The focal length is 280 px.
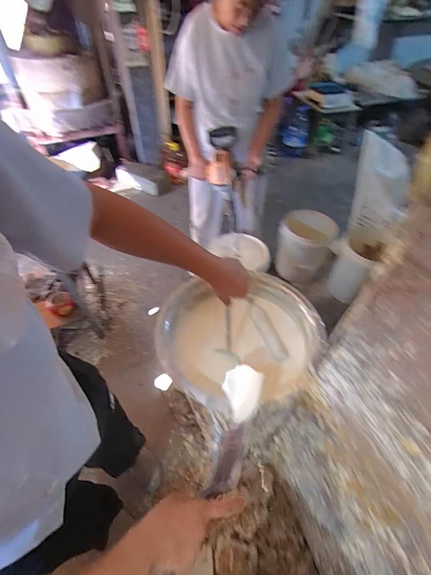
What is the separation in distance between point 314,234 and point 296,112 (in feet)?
3.32

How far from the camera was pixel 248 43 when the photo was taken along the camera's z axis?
2.936ft

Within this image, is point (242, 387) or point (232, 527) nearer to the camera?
point (242, 387)

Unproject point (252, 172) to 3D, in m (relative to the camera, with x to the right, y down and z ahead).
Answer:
(0.153, -0.481, 1.170)

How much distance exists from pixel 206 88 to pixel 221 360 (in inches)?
39.41

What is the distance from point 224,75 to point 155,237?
0.90m

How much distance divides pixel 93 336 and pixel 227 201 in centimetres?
98.2

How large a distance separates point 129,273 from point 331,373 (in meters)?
1.47

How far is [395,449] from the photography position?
41.9 cm

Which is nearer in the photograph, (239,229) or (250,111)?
(250,111)

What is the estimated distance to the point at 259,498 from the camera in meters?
0.96

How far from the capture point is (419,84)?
194.5 centimetres

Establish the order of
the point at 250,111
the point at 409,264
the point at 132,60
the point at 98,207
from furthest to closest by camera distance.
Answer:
the point at 132,60 → the point at 250,111 → the point at 98,207 → the point at 409,264

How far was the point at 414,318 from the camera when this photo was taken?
1.121 feet

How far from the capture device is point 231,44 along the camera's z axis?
922 millimetres

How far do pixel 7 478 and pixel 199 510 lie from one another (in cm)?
25.0

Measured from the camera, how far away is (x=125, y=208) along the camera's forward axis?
0.42m

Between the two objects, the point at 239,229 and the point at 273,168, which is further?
the point at 273,168

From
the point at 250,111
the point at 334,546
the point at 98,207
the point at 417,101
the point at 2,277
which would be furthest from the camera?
the point at 417,101

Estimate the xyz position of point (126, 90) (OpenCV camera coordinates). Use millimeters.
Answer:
(-632, -1406, 2002)

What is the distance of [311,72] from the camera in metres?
2.19

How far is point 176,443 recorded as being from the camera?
3.859 ft

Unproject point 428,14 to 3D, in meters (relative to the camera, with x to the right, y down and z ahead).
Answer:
(1.254, -1.608, 1.649)
